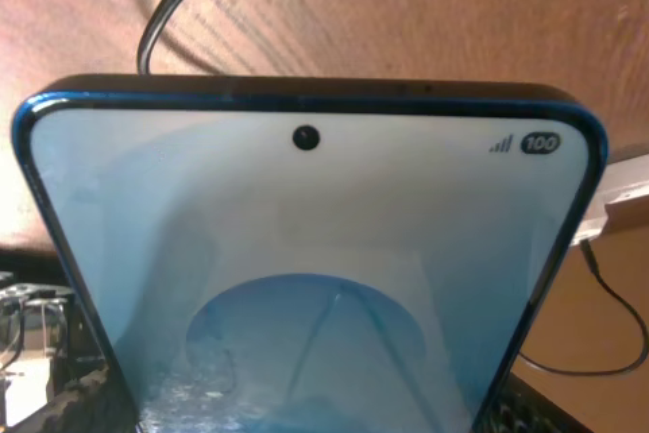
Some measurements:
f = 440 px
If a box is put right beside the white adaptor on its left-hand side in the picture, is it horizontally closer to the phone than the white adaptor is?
yes

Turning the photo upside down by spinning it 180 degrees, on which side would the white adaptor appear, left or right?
left

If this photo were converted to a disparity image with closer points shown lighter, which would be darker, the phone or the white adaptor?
the white adaptor

